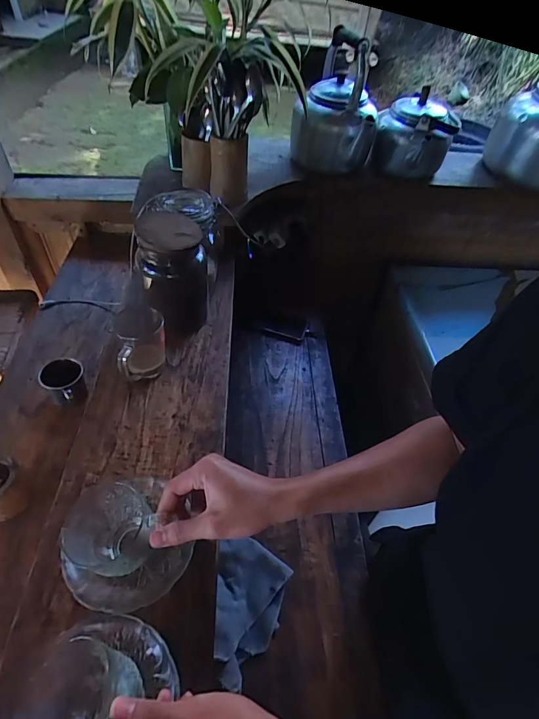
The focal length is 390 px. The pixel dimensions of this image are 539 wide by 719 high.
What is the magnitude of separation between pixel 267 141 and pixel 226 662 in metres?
1.03

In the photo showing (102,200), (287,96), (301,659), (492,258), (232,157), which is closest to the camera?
(301,659)

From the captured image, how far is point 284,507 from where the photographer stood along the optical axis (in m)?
0.39

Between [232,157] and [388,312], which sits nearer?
[232,157]

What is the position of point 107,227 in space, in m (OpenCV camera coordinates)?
(-0.448, -0.366, 1.079)

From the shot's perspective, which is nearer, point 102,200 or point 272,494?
point 272,494

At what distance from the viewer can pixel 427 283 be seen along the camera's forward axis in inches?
42.47

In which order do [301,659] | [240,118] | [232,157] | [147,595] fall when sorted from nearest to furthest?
[147,595] → [301,659] → [240,118] → [232,157]

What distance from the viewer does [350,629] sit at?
1.715ft

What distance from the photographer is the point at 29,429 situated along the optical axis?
2.270ft

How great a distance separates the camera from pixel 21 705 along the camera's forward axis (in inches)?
13.12

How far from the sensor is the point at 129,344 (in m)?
0.52

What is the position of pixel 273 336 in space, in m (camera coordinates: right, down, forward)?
(0.008, -0.052, 0.889)

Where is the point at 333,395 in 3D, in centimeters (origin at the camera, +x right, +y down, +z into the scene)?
(12.8, 7.3, 78.2)

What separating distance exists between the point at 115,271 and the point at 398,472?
0.87 m

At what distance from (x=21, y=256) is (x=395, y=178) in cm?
101.4

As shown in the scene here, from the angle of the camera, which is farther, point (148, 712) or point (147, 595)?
point (147, 595)

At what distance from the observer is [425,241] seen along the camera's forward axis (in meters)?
1.13

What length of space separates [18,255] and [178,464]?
3.054 ft

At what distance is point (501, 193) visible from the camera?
3.415 feet

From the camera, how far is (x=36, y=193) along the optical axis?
1012 mm

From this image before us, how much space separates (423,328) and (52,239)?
40.69 inches

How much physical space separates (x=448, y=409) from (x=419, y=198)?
77.1 centimetres
